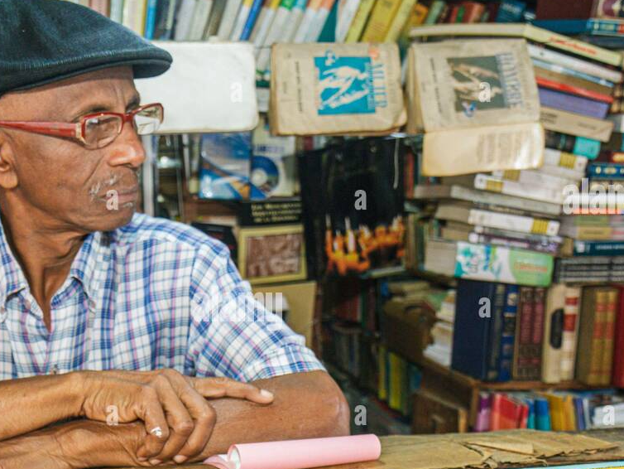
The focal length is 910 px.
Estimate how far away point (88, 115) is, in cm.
81.5
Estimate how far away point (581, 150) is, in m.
1.44
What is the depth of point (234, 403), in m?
0.72
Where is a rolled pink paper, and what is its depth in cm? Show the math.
Location: (297, 455)
Endpoints: (204, 461), (378, 446)
Span in pixels = √((378 - 204)² + (461 - 446)²) = 175 px
Actual span ≈ 12.5 cm
Depth = focal length × actual span / span in pixels = 910 × 12.5 / 175 = 65.0 cm
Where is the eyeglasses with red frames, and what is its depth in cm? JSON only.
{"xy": [93, 126], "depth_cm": 82.1}
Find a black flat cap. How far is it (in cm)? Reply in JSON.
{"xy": [33, 50], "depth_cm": 78.0}
